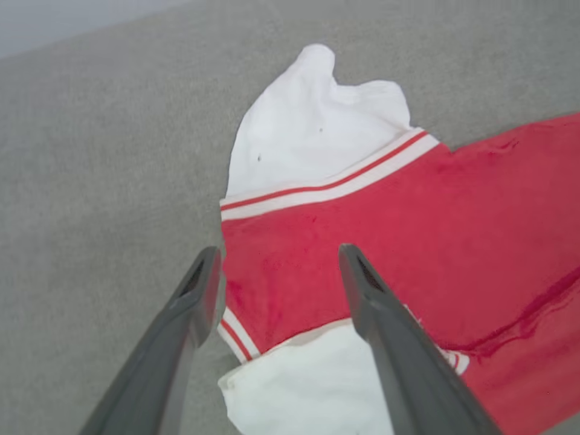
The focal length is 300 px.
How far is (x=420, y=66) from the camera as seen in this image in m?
0.265

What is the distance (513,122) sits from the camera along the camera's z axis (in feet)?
0.842

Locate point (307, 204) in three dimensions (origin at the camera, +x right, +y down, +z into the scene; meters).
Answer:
(0.013, -0.011, 0.234)

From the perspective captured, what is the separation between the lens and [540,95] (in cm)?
26.6

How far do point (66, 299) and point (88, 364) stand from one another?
51mm

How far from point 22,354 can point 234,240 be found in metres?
0.179

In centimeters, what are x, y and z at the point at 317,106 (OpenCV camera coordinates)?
(2.3, -9.6, 24.9)

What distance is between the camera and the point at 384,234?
9.16 inches

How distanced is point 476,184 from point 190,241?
0.236m

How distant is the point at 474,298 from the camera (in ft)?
0.743

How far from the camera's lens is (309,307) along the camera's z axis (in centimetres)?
21.9

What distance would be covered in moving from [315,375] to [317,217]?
4.50 inches

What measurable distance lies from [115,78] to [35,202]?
0.129m

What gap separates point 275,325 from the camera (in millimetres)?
218

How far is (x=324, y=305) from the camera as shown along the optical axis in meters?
0.220

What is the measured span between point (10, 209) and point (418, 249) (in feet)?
1.094

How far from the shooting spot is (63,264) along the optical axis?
0.219 m

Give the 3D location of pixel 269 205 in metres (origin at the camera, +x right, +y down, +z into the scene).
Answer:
(-0.017, -0.010, 0.233)
